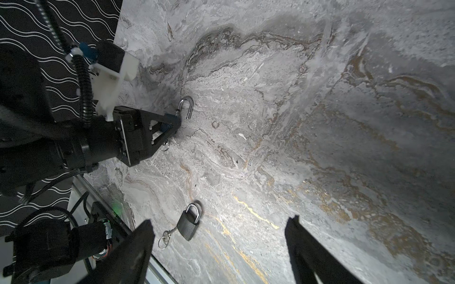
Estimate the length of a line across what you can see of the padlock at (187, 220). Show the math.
True size ≈ 3.2 cm
Opposite edges: (180, 217), (198, 225)
Size in the image = √((198 - 180)² + (225 - 217)²) = 20 px
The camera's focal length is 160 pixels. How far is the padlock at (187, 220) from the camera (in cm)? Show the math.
Depth = focal length × true size / size in the image = 160 × 3.2 / 20 = 25.6 cm
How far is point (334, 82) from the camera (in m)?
0.173
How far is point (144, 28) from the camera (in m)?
0.408
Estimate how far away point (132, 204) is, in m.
0.348
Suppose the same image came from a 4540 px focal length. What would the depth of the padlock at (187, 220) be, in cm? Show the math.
Depth = focal length × true size / size in the image = 4540 × 3.2 / 20 = 726.4 cm
